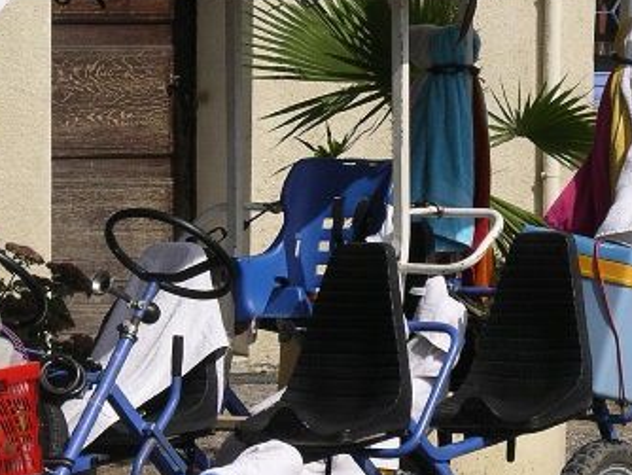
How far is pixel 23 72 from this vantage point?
22583 millimetres

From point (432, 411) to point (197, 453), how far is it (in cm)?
73

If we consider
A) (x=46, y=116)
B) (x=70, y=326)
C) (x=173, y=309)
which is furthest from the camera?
(x=46, y=116)

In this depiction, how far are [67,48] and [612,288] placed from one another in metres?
9.45

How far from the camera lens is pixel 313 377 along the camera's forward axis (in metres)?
14.0

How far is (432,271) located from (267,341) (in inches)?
382

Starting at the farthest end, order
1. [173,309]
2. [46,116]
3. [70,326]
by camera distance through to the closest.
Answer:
[46,116] → [70,326] → [173,309]

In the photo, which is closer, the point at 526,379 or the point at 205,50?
the point at 526,379

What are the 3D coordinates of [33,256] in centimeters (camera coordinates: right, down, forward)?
(-94, 6, 1566)

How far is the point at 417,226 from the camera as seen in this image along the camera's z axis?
608 inches

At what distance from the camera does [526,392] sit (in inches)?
573

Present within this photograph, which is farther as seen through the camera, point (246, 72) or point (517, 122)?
point (517, 122)

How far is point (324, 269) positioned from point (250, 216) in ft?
3.84

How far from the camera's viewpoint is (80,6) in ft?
77.4

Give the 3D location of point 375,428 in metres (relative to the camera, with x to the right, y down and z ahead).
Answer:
(0.17, 0.55, 13.55)

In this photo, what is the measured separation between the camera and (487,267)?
1613 cm

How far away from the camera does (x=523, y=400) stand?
47.6 ft

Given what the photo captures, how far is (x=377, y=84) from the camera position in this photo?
18.0m

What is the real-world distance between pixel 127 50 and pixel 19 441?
480 inches

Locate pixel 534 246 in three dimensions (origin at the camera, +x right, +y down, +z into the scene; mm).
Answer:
(673, 29, 14620)

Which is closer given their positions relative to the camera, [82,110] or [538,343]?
[538,343]

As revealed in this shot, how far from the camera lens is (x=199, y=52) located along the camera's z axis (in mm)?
24317

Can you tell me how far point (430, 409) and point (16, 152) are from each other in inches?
349
